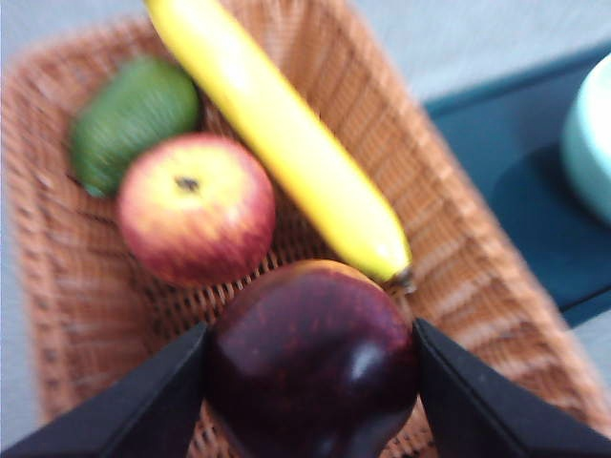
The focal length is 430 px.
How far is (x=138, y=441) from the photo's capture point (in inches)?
3.24

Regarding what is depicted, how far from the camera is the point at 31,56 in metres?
0.238

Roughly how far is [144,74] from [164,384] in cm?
18.7

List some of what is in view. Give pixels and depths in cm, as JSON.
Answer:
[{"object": "plum", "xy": [312, 358], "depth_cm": 10.4}]

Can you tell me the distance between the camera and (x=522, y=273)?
0.609 ft

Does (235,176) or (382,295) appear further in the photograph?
(235,176)

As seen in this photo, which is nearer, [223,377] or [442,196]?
[223,377]

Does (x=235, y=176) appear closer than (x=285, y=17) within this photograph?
Yes

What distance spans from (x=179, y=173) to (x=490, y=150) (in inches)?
7.85

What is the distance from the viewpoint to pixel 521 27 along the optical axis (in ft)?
1.104

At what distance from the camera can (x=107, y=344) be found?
0.190m

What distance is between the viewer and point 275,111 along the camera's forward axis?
22.6cm

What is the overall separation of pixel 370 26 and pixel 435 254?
208 mm

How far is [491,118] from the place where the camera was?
0.964 feet

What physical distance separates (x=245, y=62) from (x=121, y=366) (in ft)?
0.528

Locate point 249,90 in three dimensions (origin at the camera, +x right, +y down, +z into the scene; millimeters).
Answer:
(-33, -73, 227)

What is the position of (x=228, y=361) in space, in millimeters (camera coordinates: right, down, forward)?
(-21, 33, 109)

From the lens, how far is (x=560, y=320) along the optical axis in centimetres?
23.6
